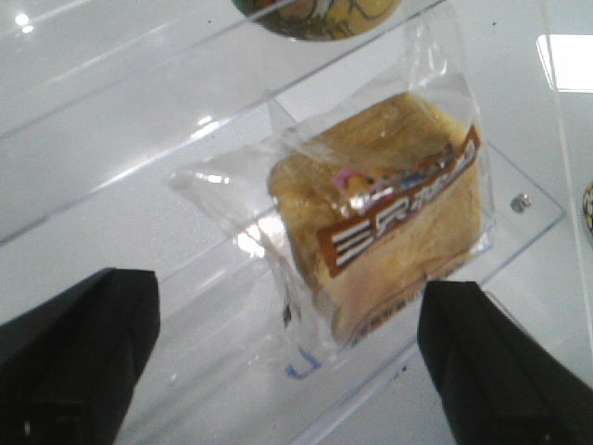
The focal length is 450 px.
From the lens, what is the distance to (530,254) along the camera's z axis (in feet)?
1.085

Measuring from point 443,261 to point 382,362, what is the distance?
0.132m

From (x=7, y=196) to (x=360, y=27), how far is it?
0.308 m

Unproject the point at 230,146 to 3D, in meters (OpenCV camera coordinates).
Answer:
(-0.054, -0.044, 0.366)

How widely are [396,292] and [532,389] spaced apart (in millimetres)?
103

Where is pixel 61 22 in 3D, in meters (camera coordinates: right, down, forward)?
(-0.224, -0.171, 0.436)

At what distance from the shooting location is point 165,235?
326mm

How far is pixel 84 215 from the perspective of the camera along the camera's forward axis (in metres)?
0.333

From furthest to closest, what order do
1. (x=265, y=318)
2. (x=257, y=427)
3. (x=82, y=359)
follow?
(x=265, y=318)
(x=257, y=427)
(x=82, y=359)

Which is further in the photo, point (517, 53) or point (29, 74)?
point (517, 53)

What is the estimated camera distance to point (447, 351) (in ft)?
0.299

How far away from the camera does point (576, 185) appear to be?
0.359 m

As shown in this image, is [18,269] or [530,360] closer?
[530,360]

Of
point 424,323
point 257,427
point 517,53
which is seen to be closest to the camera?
point 424,323

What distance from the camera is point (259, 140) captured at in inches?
14.51

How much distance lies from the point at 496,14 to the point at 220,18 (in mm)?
273

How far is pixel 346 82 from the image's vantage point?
40.3cm

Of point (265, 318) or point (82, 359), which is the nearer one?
point (82, 359)

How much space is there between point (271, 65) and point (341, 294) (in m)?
0.306

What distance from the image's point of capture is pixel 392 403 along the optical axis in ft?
0.914

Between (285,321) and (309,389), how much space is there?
120 millimetres

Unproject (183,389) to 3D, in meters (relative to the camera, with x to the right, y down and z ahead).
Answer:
(-0.068, 0.113, 0.276)

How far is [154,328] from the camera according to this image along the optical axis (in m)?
0.105
